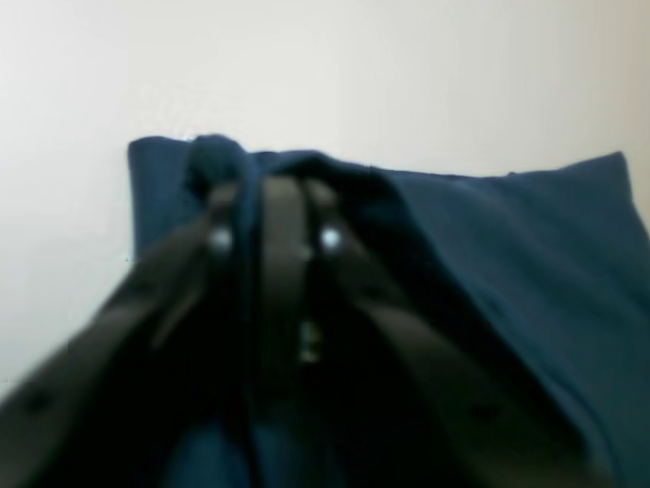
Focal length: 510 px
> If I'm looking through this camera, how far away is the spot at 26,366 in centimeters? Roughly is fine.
About 12 cm.
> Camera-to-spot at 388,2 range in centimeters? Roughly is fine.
Around 22 cm.
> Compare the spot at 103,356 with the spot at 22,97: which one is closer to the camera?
Closer: the spot at 103,356
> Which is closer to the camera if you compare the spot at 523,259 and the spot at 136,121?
The spot at 136,121 is nearer.
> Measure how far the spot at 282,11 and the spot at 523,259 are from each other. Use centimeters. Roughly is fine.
I get 13 cm.
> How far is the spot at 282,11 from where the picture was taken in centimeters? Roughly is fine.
I'd say 19 cm.
